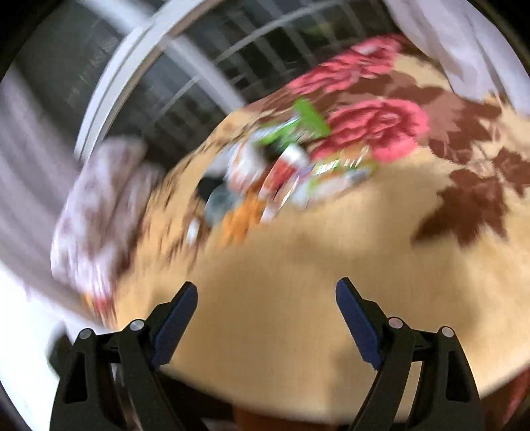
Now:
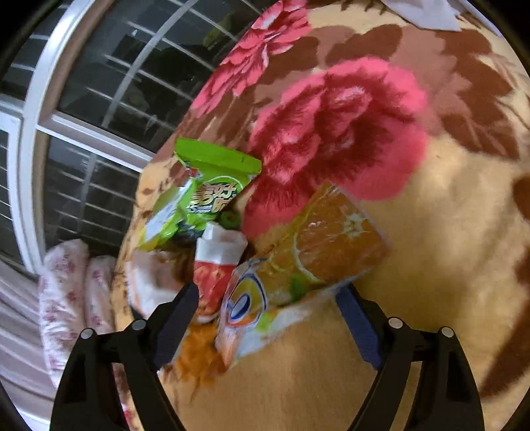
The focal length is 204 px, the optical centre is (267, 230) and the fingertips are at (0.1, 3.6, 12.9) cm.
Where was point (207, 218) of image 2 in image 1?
[293, 142]
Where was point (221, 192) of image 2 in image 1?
[306, 132]
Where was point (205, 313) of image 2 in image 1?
[268, 187]
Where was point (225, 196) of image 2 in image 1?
[307, 137]
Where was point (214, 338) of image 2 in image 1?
[264, 204]
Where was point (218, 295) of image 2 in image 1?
[281, 180]
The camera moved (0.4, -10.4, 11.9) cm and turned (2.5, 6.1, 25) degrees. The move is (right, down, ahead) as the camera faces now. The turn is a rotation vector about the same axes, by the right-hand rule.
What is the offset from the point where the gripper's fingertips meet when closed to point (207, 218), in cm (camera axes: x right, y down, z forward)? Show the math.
In image 1: (293, 142)
Lens distortion: too large to triangulate
Estimated depth: about 16.1 cm
Right of the camera: about -4.9 cm
Down from the camera: about -1.0 cm
From the fingertips = (right, down, depth) - fingertips = (-4.9, -1.0, 16.1) - (0.1, 3.6, 12.9) = (-5.0, -4.6, 3.2) cm
Between the fingers? no
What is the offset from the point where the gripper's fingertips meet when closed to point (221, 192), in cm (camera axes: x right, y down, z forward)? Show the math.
In image 1: (306, 132)
Lens distortion: too large to triangulate
Estimated depth: about 15.5 cm
Right of the camera: about -3.6 cm
Down from the camera: about -3.0 cm
From the fingertips = (right, down, depth) - fingertips = (-3.6, -3.0, 15.5) - (0.1, 3.6, 12.9) = (-3.7, -6.6, 2.6) cm
Between the fingers? no
